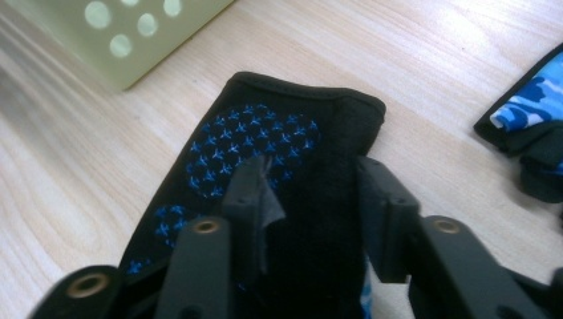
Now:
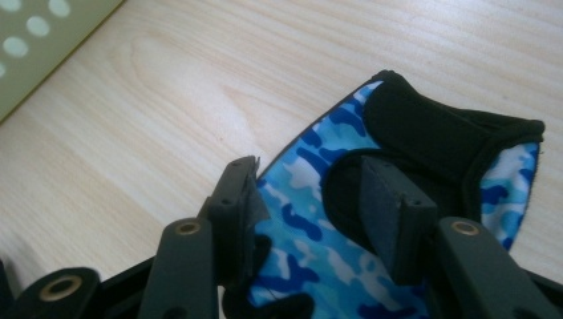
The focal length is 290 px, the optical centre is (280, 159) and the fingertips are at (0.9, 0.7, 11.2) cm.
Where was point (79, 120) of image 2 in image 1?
[302, 20]
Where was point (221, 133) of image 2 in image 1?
[461, 43]
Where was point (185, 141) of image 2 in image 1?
[424, 47]
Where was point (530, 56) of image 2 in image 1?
out of view
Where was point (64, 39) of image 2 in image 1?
out of view
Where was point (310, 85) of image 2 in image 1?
[548, 10]
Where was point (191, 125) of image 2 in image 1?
[427, 34]
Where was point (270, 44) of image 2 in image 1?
out of view
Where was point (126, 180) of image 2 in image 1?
[368, 74]
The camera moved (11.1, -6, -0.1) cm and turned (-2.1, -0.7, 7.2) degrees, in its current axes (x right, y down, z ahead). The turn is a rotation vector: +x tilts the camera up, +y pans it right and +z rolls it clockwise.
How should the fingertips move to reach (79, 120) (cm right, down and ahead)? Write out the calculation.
Same point in image 1: (302, 20)
Lens distortion: small
Without the rotation = (302, 20) rotated by (2.1, 0.7, -7.2) degrees = (287, 5)
Disparity in x = 287 - 79 = 208 px
Pixels from centre = 287 - 280 = 7 px
Depth = (focal length * move right - pixels from centre * move ahead) / disparity = (290 * 11.1 - 7 * (-0.1)) / 208 = (3219 - (-0.7)) / 208 = 3219.7 / 208 = 15.5 cm
Right of the camera ~ -10.9 cm
Down from the camera ~ -2.1 cm
Offset = (right, down, depth) - fingertips = (-10.9, -2.1, 15.5) - (0.9, 0.7, 11.2) = (-11.8, -2.8, 4.3) cm
Is that point where the fingertips would close? no
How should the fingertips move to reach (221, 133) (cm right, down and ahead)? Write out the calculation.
Same point in image 1: (461, 43)
Lens distortion: small
Without the rotation = (461, 43) rotated by (2.1, 0.7, -7.2) degrees = (452, 7)
Disparity in x = 452 - 221 = 231 px
Pixels from centre = 452 - 280 = 172 px
Depth = (focal length * move right - pixels from centre * move ahead) / disparity = (290 * 11.1 - 172 * (-0.1)) / 231 = (3219 - (-17.2)) / 231 = 3236.2 / 231 = 14.0 cm
Right of the camera = (x - centre x) * depth / focal length = (221 - 280) * 14.0 / 290 = -2.8 cm
Down from the camera = (y - centre y) * depth / focal length = (133 - 159) * 14.0 / 290 = -1.3 cm
Offset = (right, down, depth) - fingertips = (-2.8, -1.3, 14.0) - (0.9, 0.7, 11.2) = (-3.7, -2.0, 2.8) cm
Is that point where the fingertips would close? no
